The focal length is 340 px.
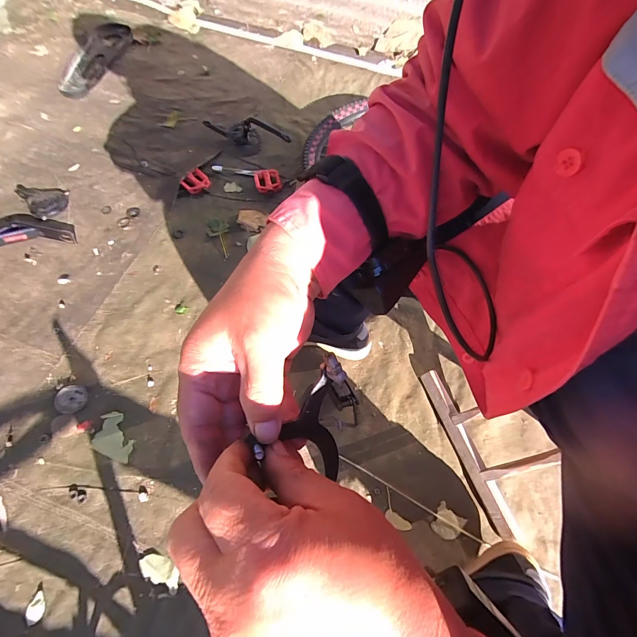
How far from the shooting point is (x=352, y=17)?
1.24 metres

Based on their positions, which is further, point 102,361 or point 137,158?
point 137,158

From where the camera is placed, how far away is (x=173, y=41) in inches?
52.57

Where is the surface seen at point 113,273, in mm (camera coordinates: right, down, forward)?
(-509, -113, 841)

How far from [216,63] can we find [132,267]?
3.144 feet

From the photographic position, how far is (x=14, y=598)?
546 millimetres

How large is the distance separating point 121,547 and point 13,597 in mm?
160

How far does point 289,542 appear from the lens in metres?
0.13

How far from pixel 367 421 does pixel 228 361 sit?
21.62 inches

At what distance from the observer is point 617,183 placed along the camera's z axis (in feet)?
0.52

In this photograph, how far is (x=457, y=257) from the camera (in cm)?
32.3

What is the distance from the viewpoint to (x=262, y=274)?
209 mm

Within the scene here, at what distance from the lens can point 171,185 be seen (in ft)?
3.18

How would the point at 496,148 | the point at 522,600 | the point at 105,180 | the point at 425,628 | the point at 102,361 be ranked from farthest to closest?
the point at 105,180, the point at 102,361, the point at 522,600, the point at 496,148, the point at 425,628

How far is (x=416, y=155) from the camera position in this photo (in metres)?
0.23

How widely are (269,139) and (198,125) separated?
0.764ft

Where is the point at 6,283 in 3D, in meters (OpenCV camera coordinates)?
(-0.742, -0.084, 0.807)

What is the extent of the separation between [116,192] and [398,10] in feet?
3.90

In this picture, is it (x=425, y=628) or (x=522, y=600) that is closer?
(x=425, y=628)

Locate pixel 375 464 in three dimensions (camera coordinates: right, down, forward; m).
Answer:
(0.113, 0.285, 0.657)

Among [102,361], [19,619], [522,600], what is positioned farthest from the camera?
[102,361]

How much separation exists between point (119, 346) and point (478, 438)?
79.6 centimetres

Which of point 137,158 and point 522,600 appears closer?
point 522,600
